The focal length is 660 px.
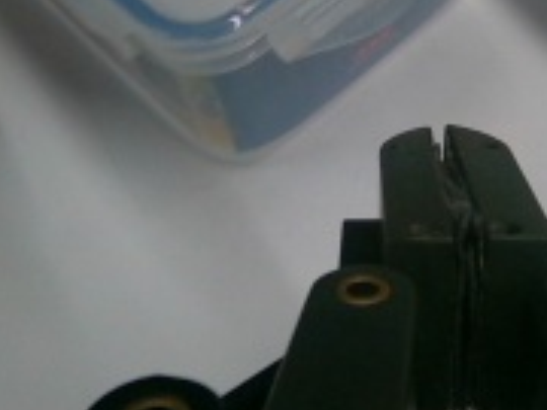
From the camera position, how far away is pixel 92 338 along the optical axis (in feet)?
0.646

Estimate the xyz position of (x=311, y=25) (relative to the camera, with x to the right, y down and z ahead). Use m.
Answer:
(0.010, -0.045, 0.163)

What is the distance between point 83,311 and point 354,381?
154mm

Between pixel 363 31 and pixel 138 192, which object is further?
pixel 138 192

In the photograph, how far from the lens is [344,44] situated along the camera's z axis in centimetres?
19.0

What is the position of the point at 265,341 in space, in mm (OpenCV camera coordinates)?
(-1, 37, 188)

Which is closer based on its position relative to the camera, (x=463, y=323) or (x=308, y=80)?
(x=463, y=323)

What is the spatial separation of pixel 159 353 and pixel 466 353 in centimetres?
12.7

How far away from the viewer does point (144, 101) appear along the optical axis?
230 mm

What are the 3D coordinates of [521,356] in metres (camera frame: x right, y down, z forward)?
(0.029, 0.018, 0.077)

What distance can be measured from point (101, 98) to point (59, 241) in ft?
0.169

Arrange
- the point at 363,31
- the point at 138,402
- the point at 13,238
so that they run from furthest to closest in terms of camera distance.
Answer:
the point at 13,238, the point at 363,31, the point at 138,402

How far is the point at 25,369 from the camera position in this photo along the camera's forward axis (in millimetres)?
196

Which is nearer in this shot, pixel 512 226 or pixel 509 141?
pixel 512 226

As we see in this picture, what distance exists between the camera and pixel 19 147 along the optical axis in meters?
0.228

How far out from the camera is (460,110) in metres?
0.211

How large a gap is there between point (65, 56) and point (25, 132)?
0.032 m

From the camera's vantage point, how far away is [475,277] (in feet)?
0.256

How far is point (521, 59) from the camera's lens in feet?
0.710

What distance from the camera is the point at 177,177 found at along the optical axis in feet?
0.705

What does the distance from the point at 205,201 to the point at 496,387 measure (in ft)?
0.466

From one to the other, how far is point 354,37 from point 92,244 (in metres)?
0.099

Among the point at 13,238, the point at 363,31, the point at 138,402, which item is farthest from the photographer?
the point at 13,238
